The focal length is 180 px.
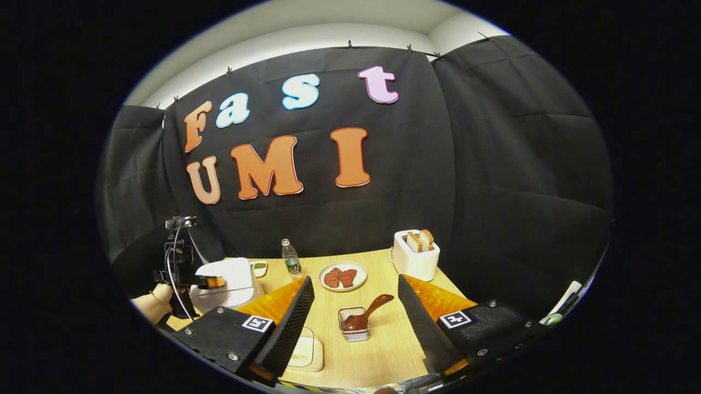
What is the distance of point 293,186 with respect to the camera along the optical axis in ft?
2.580

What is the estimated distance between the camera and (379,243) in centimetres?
90.2

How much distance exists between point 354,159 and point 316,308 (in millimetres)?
703

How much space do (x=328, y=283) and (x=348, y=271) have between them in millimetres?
103

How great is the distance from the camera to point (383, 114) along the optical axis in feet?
2.382

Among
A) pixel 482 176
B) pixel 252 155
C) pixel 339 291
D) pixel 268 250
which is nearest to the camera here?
pixel 339 291

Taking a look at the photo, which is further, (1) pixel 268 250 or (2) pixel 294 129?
(1) pixel 268 250

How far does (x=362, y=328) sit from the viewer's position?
0.303 metres

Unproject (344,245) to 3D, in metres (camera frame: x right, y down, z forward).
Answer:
(-0.042, 0.267, 0.892)

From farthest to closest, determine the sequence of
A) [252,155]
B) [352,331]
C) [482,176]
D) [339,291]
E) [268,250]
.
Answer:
[268,250], [252,155], [482,176], [339,291], [352,331]

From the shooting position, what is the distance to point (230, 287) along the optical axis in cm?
34.4

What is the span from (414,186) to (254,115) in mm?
906

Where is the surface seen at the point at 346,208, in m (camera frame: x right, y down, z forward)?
(-0.028, 0.039, 0.837)

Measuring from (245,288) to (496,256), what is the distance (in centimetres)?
96.7

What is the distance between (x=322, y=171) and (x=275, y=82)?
1.981ft

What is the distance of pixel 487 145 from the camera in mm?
580

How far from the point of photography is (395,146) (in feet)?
2.532

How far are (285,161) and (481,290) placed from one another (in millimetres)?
1223

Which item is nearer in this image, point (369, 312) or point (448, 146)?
point (369, 312)

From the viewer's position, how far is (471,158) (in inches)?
27.19

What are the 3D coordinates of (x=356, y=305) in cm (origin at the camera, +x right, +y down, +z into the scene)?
(1.3, 39.0, 48.2)

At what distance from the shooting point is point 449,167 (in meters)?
0.816
